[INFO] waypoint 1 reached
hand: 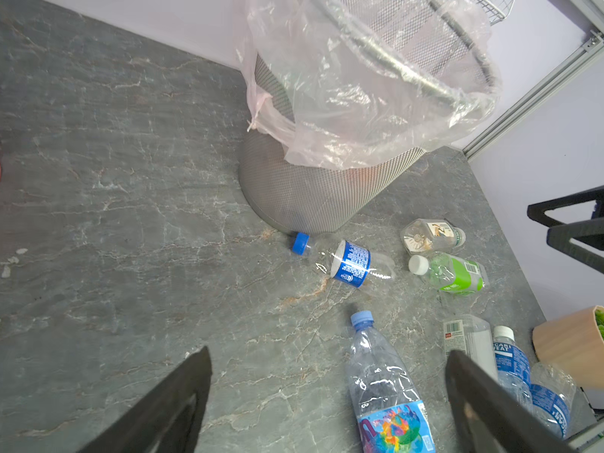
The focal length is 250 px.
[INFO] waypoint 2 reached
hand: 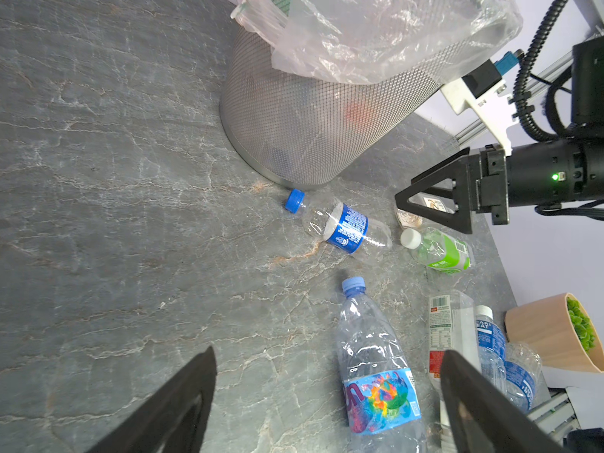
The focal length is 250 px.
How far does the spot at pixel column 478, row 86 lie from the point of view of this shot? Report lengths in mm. 226 mm.
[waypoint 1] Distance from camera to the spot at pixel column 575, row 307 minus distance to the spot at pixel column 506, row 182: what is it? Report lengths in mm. -191 mm.
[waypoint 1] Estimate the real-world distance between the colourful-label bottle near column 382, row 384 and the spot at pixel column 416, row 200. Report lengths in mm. 412 mm.
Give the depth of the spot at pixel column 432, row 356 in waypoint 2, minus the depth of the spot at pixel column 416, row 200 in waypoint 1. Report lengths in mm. -210 mm.
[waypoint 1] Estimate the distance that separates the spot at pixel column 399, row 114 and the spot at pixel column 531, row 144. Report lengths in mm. 793 mm.
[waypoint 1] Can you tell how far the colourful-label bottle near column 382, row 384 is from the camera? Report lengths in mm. 307 mm.
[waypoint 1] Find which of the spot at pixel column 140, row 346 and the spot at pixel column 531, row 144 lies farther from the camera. The spot at pixel column 531, row 144.
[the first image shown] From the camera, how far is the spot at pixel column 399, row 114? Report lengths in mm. 197 mm.
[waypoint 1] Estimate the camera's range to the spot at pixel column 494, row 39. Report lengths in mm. 562 mm.
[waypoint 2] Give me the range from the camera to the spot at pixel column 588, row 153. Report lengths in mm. 192 mm.
